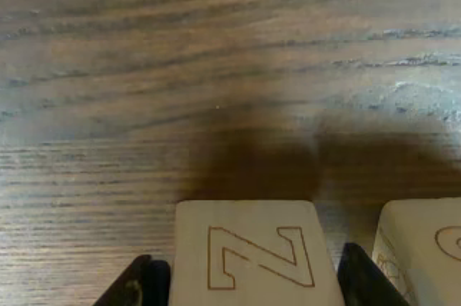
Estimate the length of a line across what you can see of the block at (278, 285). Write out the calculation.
Real size ~ 2.8 cm
Edge pixels: (171, 285), (338, 285)
Size in the image = 338 - 171 = 167 px
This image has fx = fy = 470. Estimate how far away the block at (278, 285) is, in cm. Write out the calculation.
Depth = focal length * real size / size in the image = 470 * 2.8 / 167 = 7.9 cm
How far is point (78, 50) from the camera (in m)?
0.08
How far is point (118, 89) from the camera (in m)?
0.09
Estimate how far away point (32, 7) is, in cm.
8.0
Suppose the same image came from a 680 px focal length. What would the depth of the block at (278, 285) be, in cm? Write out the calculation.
Depth = focal length * real size / size in the image = 680 * 2.8 / 167 = 11.4 cm
